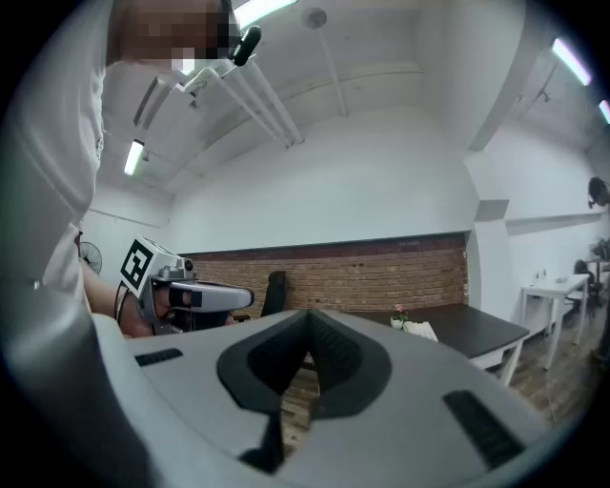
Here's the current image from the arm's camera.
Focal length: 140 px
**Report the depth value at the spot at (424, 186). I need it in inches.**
The spot at (424, 186) sits about 42.2 in away.

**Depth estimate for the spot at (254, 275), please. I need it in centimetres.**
About 176.9 cm from the camera.

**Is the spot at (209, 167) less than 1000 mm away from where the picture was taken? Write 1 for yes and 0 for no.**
0

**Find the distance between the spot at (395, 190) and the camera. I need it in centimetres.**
Looks like 117.4 cm.

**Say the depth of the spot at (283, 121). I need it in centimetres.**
That's 144.3 cm.

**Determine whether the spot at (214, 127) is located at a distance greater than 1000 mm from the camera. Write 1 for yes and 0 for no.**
1

